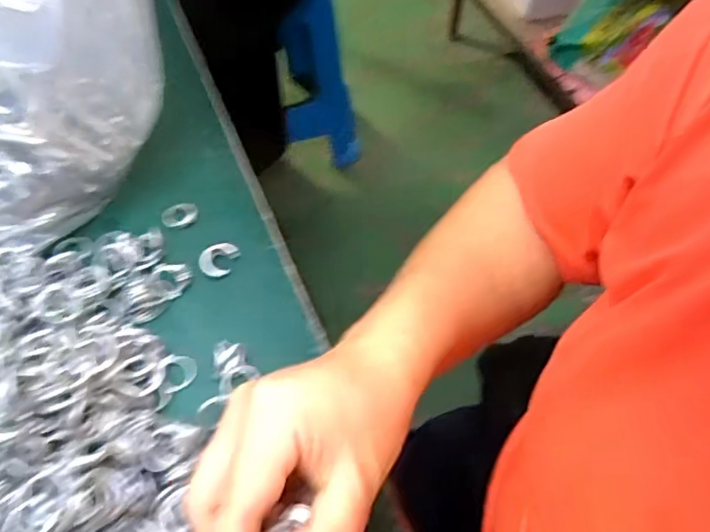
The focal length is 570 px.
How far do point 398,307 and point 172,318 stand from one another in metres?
0.177

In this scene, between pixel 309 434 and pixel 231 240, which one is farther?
pixel 231 240

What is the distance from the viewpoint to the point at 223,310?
39.2 cm

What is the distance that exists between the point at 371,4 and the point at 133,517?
164.3 cm

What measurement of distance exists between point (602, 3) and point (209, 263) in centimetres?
101.4

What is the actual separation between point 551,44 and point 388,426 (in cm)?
111.8

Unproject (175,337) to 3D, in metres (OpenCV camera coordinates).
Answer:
(-0.123, 0.049, 0.380)

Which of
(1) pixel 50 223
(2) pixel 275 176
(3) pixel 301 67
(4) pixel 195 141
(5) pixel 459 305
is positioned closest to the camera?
(5) pixel 459 305

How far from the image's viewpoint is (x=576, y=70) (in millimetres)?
1146

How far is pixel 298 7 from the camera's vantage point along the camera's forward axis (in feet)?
4.382

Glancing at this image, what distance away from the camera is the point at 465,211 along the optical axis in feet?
1.128

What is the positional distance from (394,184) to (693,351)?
4.019 ft

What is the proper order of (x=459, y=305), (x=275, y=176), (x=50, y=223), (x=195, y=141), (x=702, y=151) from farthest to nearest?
(x=275, y=176)
(x=195, y=141)
(x=50, y=223)
(x=459, y=305)
(x=702, y=151)

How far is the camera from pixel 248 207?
447mm

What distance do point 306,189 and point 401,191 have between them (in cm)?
23.9

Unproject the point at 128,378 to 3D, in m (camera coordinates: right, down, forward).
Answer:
(-0.140, 0.069, 0.341)

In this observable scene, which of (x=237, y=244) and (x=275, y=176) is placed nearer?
(x=237, y=244)

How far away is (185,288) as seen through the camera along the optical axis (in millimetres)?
397

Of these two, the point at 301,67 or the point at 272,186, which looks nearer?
the point at 272,186

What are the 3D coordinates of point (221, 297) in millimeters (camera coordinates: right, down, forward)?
(-95, 23, 397)

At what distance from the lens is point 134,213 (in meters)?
0.438

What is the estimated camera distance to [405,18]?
1.688 m

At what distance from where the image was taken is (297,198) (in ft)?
4.394
